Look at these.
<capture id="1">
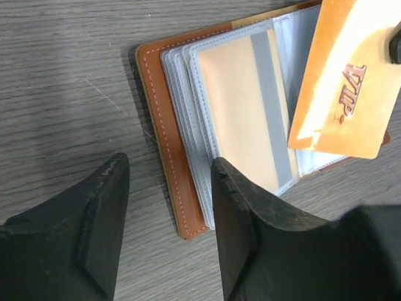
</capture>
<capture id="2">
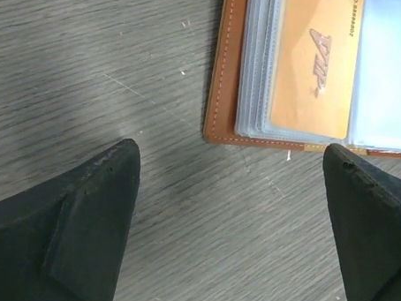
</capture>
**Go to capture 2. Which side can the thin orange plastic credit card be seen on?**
right

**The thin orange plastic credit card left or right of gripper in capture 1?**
right

